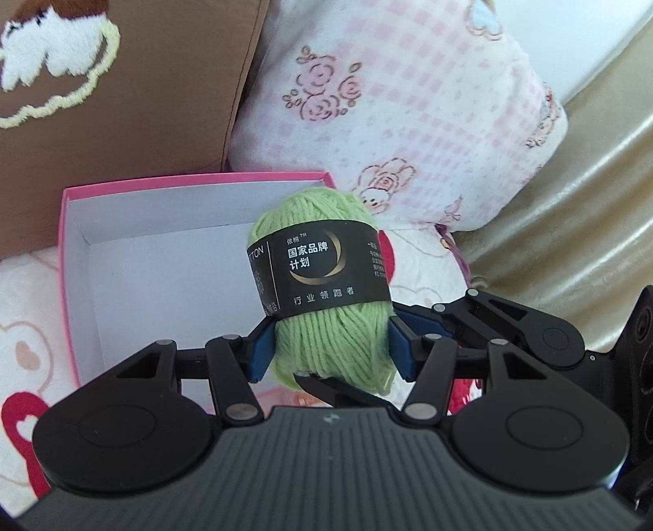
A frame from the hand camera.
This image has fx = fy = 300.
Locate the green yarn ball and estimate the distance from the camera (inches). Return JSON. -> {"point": [327, 286], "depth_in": 5.0}
